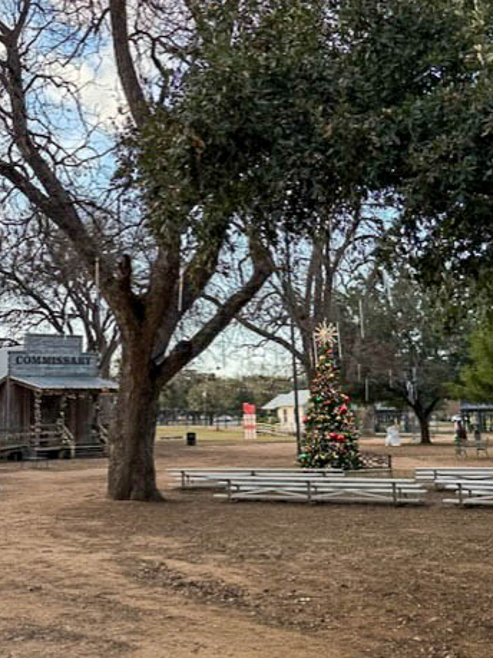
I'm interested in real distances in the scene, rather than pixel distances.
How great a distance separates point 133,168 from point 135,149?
1274mm

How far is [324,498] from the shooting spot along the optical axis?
2138 centimetres

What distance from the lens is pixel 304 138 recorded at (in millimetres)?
8245

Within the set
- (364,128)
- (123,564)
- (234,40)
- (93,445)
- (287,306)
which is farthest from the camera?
(93,445)

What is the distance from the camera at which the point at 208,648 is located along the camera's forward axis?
890 centimetres

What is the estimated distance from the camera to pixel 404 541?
15512mm

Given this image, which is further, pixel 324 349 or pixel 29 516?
pixel 324 349

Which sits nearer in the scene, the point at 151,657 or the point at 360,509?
the point at 151,657

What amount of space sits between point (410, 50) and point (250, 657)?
520cm

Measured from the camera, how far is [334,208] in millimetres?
8876

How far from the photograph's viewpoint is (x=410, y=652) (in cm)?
896

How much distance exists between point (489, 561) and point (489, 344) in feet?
69.9

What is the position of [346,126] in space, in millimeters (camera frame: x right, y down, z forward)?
(791, -1603, 7737)

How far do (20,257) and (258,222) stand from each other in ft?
50.0

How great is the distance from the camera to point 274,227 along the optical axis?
9.22 metres

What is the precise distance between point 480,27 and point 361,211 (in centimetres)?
206

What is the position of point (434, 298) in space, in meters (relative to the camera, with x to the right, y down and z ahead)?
(1.92, -0.33, 10.27)

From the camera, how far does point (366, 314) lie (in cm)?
5460

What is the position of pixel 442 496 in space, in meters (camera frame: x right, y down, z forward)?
(4.16, 3.51, 22.19)

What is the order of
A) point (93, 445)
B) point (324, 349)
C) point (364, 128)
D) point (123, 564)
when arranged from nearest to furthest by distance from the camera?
point (364, 128) < point (123, 564) < point (324, 349) < point (93, 445)

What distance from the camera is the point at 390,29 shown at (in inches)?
324

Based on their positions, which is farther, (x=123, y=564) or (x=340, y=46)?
(x=123, y=564)

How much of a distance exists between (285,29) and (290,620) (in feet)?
18.7
